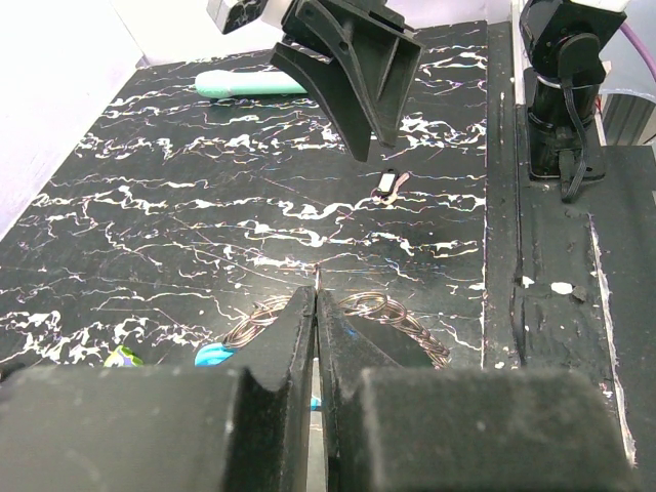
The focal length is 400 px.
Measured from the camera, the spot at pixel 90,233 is 57.6 cm away.
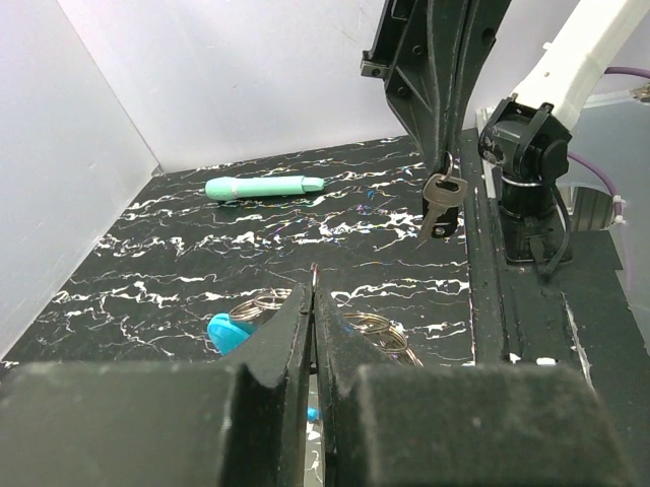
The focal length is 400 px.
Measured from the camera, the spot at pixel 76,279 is 73.2 cm away.
